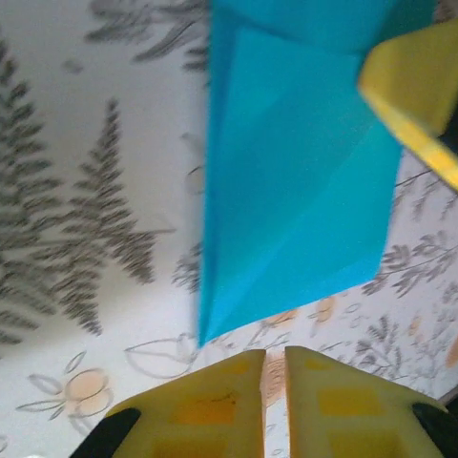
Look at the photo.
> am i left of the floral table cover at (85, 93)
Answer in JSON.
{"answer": false}
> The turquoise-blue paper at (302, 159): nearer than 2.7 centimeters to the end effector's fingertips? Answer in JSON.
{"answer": false}
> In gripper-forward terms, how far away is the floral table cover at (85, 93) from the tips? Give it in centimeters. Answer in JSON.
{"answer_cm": 1.6}
